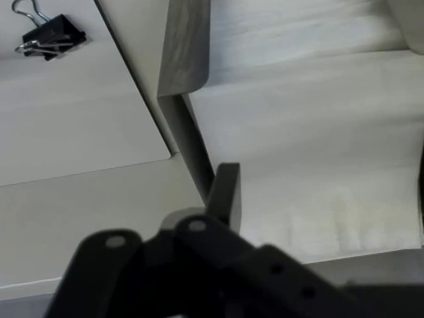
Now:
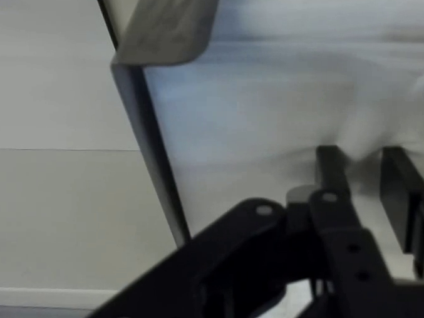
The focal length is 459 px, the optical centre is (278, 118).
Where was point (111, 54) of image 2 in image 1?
[137, 94]
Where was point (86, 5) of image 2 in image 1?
[113, 59]
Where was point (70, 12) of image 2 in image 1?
[102, 66]
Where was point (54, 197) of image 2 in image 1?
[107, 205]
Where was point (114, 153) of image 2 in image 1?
[145, 165]
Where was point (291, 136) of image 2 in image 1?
[269, 123]
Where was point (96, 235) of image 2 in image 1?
[145, 226]
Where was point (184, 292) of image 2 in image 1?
on the gripper
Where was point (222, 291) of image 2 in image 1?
on the gripper
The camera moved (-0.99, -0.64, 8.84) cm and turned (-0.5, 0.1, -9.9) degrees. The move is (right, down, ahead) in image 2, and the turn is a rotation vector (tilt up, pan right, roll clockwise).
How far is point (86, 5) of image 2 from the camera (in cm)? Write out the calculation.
Match in image 1: (113, 59)
Lens distortion: small
With the camera's turn undone = (113, 59) rotated by (0.5, -0.1, 9.9) degrees = (125, 27)
Disparity in x = 125 - 86 = 39 px
Pixels from centre = 125 - 278 = -153 px
Depth = (focal length * move right - pixels from centre * move ahead) / disparity = (459 * (-0.99) - (-153) * 8.84) / 39 = (-454.41 - (-1352.52)) / 39 = 898.11 / 39 = 23.0 cm
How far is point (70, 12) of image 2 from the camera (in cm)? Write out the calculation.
Match in image 1: (102, 66)
Lens distortion: small
With the camera's turn undone = (102, 66) rotated by (0.5, -0.1, 9.9) degrees = (113, 32)
Disparity in x = 113 - 70 = 43 px
Pixels from centre = 113 - 278 = -165 px
Depth = (focal length * move right - pixels from centre * move ahead) / disparity = (459 * (-0.99) - (-165) * 8.84) / 43 = (-454.41 - (-1458.6)) / 43 = 1004.19 / 43 = 23.4 cm
